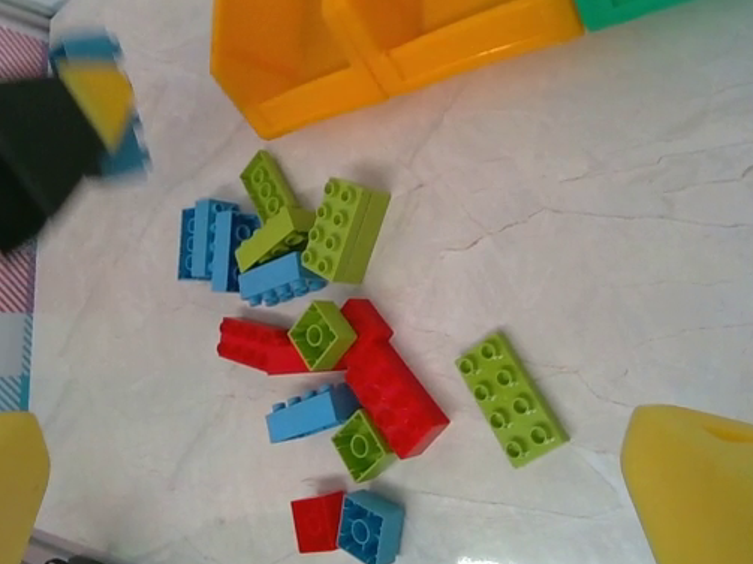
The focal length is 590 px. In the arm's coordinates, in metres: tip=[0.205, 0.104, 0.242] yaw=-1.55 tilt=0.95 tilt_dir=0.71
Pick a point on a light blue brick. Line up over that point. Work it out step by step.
Light blue brick: pixel (312, 412)
Going straight down, the gripper lands at: (680, 375)
Gap right in the image: about -0.205 m
Gap up in the image: about -0.025 m
Image right, in the arm's axes = (cos(yaw), sin(yaw)) = (cos(-1.55), sin(-1.55)) = (0.021, -1.000)
Image up, in the arm's axes = (-sin(yaw), cos(yaw)) = (1.000, 0.021)
Move = gap right * image right + gap up * image up = -0.205 * (0.021, -1.000) + (-0.025) * (1.000, 0.021) = (-0.029, 0.204) m
New position = tip + move = (0.205, 0.104) + (-0.029, 0.204) = (0.176, 0.308) m
Length of the move = sqrt((-0.029)^2 + 0.204^2) = 0.206 m
Lined up before the move (within 0.02 m)? 0.206 >= 0.02, so no
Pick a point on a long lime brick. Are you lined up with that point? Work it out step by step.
Long lime brick: pixel (509, 400)
Going straight down, the gripper lands at: (680, 375)
Gap right in the image: about -0.080 m
Gap up in the image: about -0.013 m
Image right, in the arm's axes = (cos(yaw), sin(yaw)) = (cos(-1.55), sin(-1.55)) = (0.021, -1.000)
Image up, in the arm's axes = (-sin(yaw), cos(yaw)) = (1.000, 0.021)
Move = gap right * image right + gap up * image up = -0.080 * (0.021, -1.000) + (-0.013) * (1.000, 0.021) = (-0.015, 0.080) m
New position = tip + move = (0.205, 0.104) + (-0.015, 0.080) = (0.190, 0.184) m
Length of the move = sqrt((-0.015)^2 + 0.080^2) = 0.081 m
Lined up (within 0.02 m)? 0.081 >= 0.02, so no
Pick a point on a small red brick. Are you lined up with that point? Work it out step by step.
Small red brick: pixel (318, 521)
Going straight down, the gripper lands at: (680, 375)
Gap right in the image: about -0.210 m
Gap up in the image: about -0.092 m
Image right, in the arm's axes = (cos(yaw), sin(yaw)) = (cos(-1.55), sin(-1.55)) = (0.021, -1.000)
Image up, in the arm's axes = (-sin(yaw), cos(yaw)) = (1.000, 0.021)
Move = gap right * image right + gap up * image up = -0.210 * (0.021, -1.000) + (-0.092) * (1.000, 0.021) = (-0.096, 0.208) m
New position = tip + move = (0.205, 0.104) + (-0.096, 0.208) = (0.109, 0.312) m
Length of the move = sqrt((-0.096)^2 + 0.208^2) = 0.229 m
Lined up (within 0.02 m)? 0.229 >= 0.02, so no
